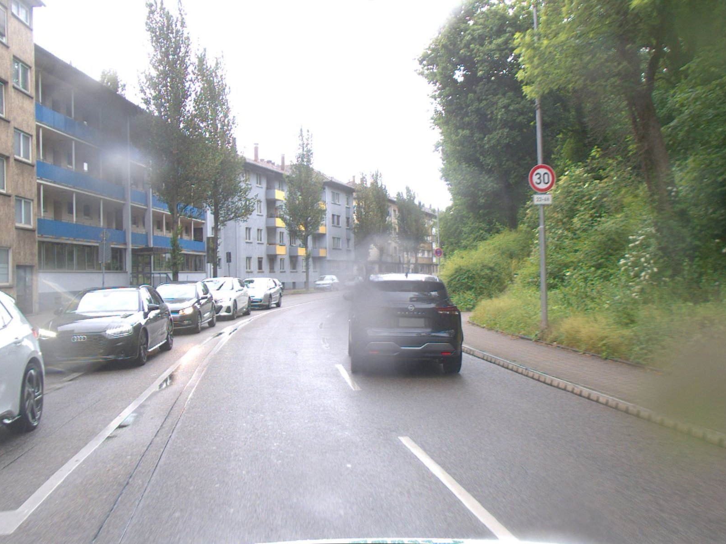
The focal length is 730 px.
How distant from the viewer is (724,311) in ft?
41.2

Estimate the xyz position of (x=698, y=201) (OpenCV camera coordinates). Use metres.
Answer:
(8.04, -1.60, 17.47)

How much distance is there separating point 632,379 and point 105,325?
338 inches

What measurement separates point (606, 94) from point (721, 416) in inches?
379

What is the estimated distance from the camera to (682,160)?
15.7 meters

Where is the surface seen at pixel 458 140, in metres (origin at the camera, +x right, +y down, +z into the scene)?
(5.56, -7.28, 42.41)

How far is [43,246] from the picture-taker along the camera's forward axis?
38.1 meters

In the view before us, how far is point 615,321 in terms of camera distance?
1305 centimetres

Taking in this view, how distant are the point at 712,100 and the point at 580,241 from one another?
27.1ft

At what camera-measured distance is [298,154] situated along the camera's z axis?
69.8 m

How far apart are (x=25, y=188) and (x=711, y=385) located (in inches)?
1127

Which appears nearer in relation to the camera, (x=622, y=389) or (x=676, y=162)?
(x=622, y=389)

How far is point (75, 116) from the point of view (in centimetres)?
4209

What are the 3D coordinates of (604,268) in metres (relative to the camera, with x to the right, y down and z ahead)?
(7.18, -0.09, 21.73)

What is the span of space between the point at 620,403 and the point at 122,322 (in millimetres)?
8370

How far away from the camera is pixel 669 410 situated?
318 inches

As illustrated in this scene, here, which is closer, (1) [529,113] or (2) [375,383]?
(2) [375,383]

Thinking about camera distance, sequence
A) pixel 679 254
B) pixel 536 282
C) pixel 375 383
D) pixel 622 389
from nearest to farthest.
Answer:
pixel 622 389
pixel 375 383
pixel 679 254
pixel 536 282

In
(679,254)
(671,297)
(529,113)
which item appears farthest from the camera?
(529,113)

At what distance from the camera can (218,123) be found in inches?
1602

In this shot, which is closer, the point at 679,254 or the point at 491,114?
the point at 679,254

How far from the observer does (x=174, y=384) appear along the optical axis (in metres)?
10.9

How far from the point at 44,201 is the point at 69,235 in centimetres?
288
